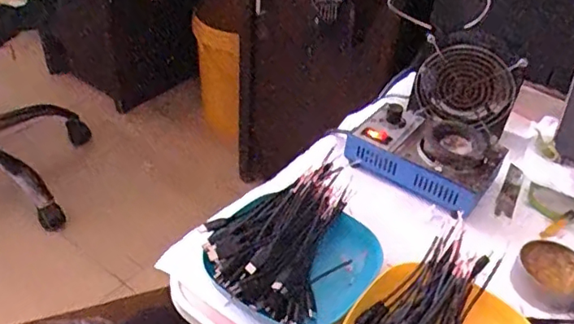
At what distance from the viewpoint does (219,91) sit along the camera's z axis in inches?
54.85

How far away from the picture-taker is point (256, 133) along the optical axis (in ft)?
4.20

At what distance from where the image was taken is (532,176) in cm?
62.8

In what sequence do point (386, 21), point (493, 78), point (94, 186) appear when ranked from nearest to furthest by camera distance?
1. point (493, 78)
2. point (386, 21)
3. point (94, 186)

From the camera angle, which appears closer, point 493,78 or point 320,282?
point 320,282

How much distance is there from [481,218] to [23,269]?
116.7cm

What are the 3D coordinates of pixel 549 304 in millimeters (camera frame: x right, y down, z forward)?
(232, 126, 494)

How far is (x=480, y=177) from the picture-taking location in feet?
1.86

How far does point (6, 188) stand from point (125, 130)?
0.29 metres

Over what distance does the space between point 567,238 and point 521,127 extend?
18.6 cm

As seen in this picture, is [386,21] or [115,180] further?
[115,180]

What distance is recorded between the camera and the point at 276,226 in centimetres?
49.8

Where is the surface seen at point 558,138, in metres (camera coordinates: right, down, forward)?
(0.324, -0.028, 0.668)

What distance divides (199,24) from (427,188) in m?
0.99

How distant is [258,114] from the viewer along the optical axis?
1.27 meters

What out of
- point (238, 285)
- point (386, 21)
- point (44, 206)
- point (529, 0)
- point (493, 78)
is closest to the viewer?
point (238, 285)

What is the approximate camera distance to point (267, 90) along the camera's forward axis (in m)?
1.23

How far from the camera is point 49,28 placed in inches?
54.09

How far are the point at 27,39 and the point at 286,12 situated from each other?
2.320ft

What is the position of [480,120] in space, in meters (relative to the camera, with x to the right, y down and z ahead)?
(0.234, -0.050, 0.677)

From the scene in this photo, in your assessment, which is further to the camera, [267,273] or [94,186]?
[94,186]

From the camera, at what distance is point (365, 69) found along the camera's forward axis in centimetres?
97.7

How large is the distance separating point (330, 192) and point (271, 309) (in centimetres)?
13.5
